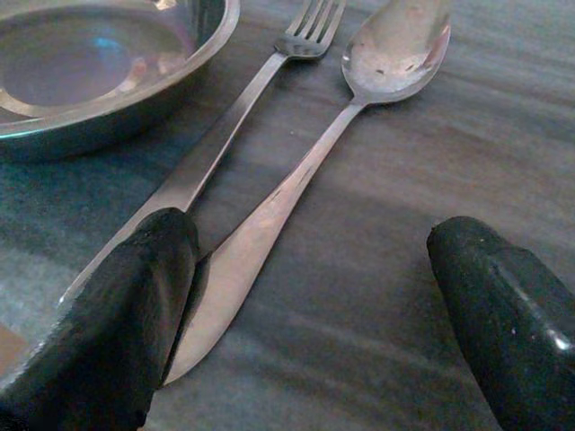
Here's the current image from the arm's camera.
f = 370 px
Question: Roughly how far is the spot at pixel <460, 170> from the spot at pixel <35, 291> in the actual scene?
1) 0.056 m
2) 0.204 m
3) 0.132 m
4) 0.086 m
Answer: 3

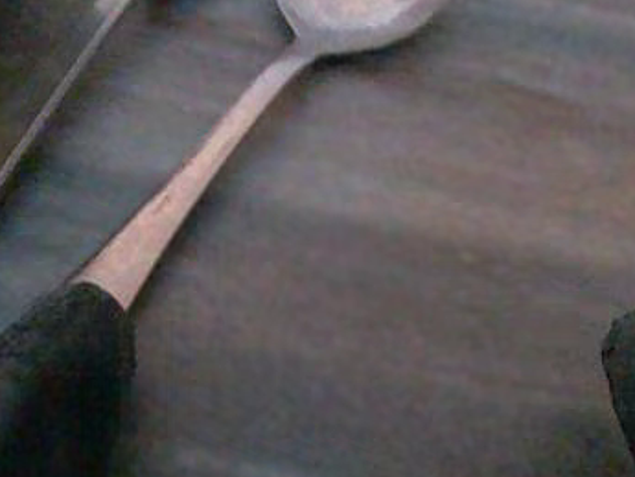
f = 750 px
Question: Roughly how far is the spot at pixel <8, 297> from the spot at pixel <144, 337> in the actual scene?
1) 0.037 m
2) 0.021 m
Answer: 2

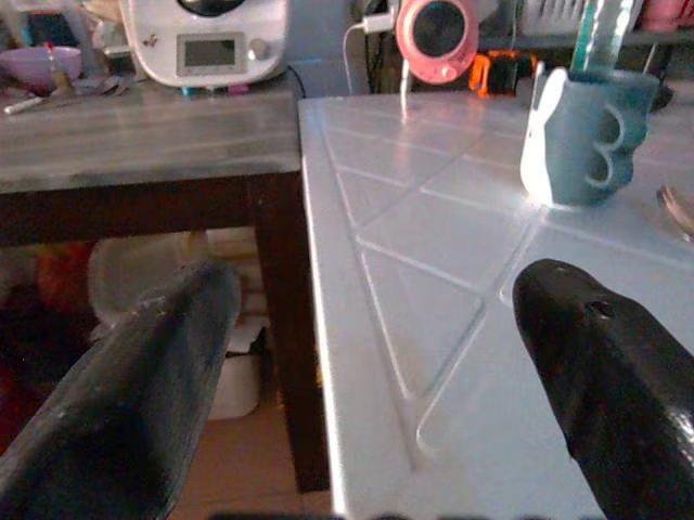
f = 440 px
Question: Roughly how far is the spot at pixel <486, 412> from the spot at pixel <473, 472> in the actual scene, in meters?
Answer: 0.028 m

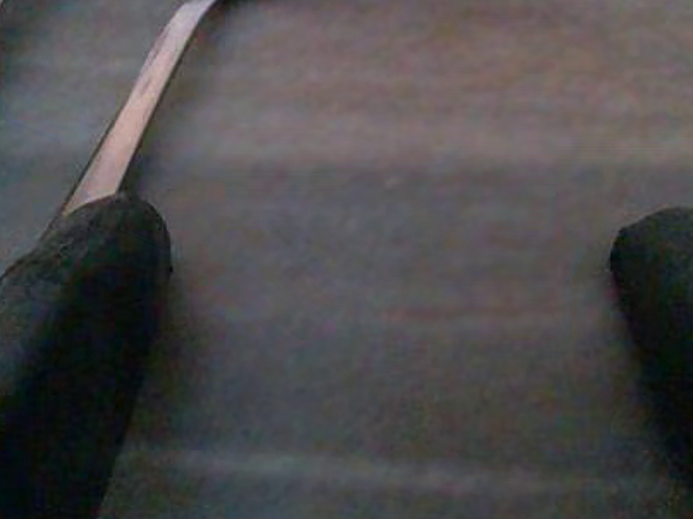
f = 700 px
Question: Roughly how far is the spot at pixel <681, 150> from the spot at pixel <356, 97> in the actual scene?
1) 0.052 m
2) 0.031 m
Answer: 1

